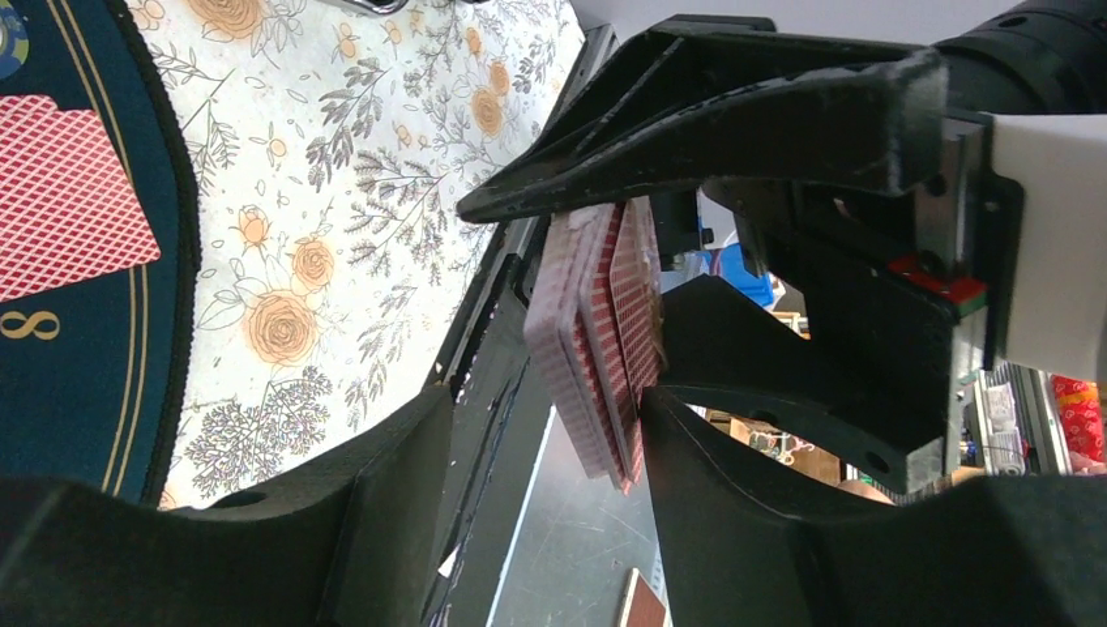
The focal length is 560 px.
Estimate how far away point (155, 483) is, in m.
0.241
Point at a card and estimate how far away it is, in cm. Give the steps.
Position in the image: (75, 227)
Edges: (31, 96), (81, 280)
Apparent size = sqrt((81 - 31)^2 + (280 - 96)^2) = 191 px
True size ≈ 7.0 cm
Distance from the camera = focal length * true size / apparent size = 560 * 7.0 / 191 = 20.5 cm
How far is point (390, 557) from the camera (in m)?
0.092
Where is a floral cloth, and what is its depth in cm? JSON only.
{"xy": [351, 111], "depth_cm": 34.8}
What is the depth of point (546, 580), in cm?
50.9
